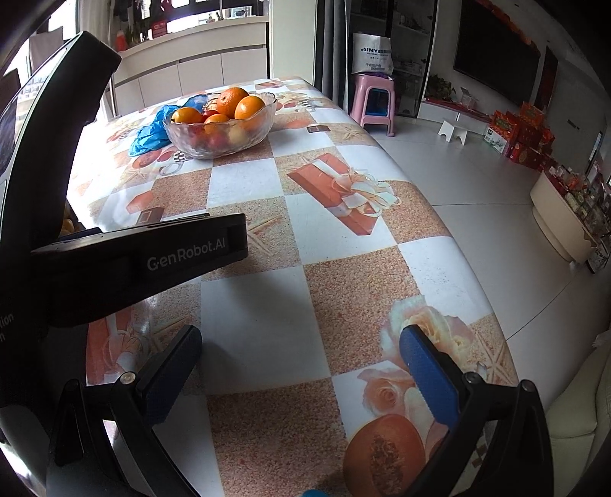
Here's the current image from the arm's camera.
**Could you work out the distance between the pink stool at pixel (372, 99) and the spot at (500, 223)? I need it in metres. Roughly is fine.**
About 1.17 metres.

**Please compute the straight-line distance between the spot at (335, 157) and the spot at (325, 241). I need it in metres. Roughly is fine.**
Best guess: 0.11 metres.

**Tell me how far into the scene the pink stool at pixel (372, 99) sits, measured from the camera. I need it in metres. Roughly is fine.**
1.30 metres.

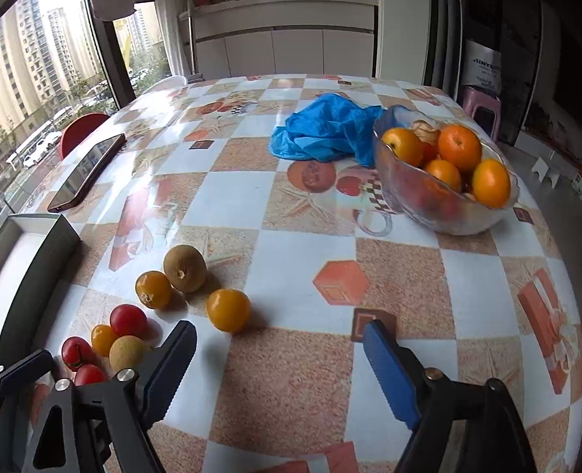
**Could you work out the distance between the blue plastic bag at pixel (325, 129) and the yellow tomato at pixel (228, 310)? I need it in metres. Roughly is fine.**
About 0.17 metres.

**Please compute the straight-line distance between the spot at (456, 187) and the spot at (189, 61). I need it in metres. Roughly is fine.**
Best guess: 1.67 metres.

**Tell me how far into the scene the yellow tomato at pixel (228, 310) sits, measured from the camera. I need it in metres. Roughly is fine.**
0.11 metres.

